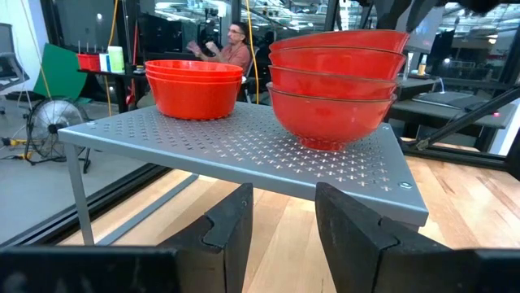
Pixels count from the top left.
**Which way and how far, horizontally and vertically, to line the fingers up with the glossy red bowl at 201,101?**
Left by 0.085 m, then up by 0.000 m.

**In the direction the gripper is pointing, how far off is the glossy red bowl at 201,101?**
0.219 m.

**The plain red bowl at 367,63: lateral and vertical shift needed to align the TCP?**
Right by 0.067 m, then up by 0.048 m.

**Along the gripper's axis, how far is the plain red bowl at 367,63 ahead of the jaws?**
0.106 m.

